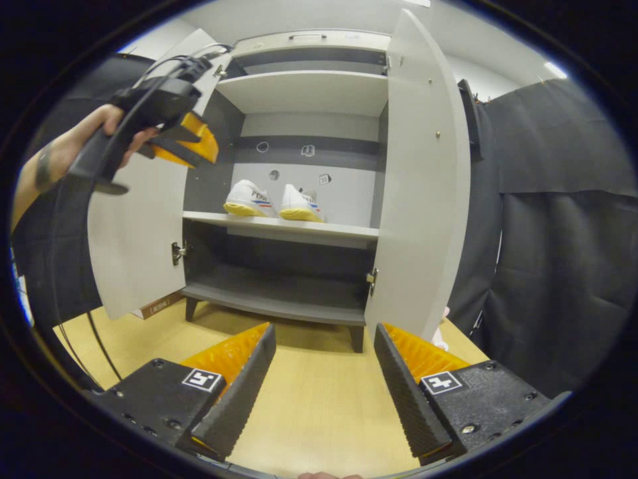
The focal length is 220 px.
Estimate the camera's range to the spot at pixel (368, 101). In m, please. 0.509 metres
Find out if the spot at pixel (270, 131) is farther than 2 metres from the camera no
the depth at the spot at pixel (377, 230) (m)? 0.393 metres
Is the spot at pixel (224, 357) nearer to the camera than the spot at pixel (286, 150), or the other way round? the spot at pixel (224, 357)
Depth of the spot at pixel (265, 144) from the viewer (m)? 0.665 metres
